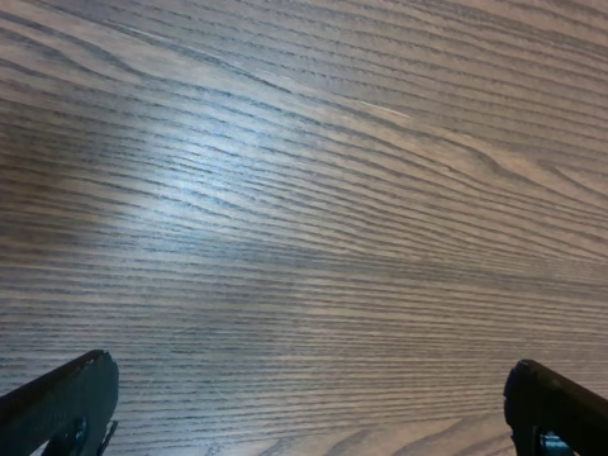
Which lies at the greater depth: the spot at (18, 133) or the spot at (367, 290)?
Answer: the spot at (367, 290)
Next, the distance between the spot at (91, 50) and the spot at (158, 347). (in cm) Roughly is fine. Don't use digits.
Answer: eleven centimetres
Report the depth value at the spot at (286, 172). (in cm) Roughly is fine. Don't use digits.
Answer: eighteen centimetres
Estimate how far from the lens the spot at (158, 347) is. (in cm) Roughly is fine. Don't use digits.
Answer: seventeen centimetres
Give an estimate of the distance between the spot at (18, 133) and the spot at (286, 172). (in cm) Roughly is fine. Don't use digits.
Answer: ten centimetres
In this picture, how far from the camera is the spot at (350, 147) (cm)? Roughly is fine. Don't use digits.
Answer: twenty centimetres
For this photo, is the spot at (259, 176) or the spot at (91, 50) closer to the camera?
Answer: the spot at (91, 50)
